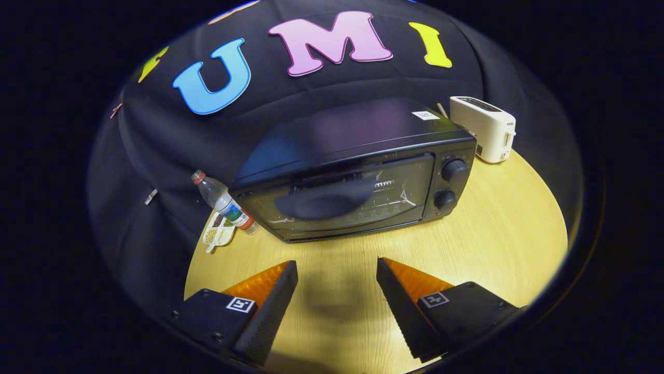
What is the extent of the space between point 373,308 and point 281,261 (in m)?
0.188

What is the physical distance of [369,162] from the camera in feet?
0.492

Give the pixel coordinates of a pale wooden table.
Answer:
(498,244)

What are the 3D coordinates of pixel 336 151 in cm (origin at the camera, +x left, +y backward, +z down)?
(0.0, -16.4, -4.3)

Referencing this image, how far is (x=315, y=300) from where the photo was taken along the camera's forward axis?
0.206 meters

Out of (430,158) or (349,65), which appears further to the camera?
(349,65)

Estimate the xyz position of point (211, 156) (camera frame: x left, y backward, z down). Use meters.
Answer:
(0.598, -0.614, -0.181)

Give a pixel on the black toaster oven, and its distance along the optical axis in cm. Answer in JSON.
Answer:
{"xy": [358, 176], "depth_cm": 16.1}

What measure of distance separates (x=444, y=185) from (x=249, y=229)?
0.372m

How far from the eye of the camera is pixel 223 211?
28.5cm

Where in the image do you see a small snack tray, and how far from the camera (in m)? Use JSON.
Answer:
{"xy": [218, 234], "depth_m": 0.357}

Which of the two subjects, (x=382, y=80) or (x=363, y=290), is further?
(x=382, y=80)

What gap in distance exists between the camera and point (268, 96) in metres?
0.485

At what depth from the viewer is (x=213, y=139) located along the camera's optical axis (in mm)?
561

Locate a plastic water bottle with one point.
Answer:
(224, 201)

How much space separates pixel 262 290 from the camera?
8.7cm

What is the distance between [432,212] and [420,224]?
0.052 meters

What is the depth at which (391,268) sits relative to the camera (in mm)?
121

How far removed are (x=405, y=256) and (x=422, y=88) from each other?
0.693m

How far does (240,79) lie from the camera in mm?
401

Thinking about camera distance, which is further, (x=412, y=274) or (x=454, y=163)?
(x=454, y=163)

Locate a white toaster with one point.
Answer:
(485, 128)
